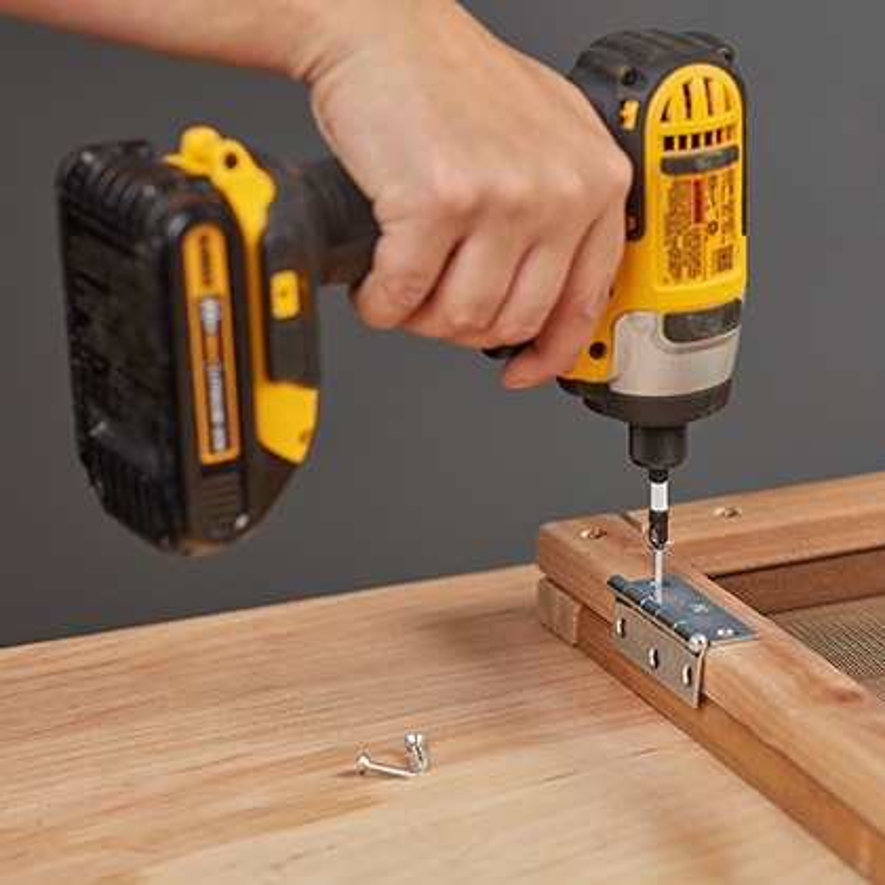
Planning a pinch grasp on the silver hinge seen at [671, 631]: how wide is it?
approx. 1.6 inches
will need to grip the cordless drill seen at [304, 226], how wide is it
approx. 6.5 inches
Between the silver hinge seen at [671, 631] and the cordless drill seen at [304, 226], how far is it?
approx. 8.3 inches
